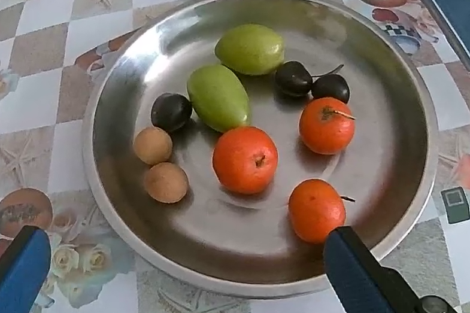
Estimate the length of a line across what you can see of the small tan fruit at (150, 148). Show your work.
True size ≈ 2.5 cm
Edges: (140, 159), (166, 133)
Size in pixels = sqrt((166 - 140)^2 + (159 - 133)^2) = 37 px
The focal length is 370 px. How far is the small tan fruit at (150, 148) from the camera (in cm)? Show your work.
Distance = focal length * true size / size in pixels = 370 * 2.5 / 37 = 25.0 cm
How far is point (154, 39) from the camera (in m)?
0.28
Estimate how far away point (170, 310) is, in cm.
19.7
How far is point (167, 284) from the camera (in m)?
0.21
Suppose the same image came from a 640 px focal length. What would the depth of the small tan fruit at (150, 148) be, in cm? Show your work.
Distance = focal length * true size / size in pixels = 640 * 2.5 / 37 = 43.2 cm
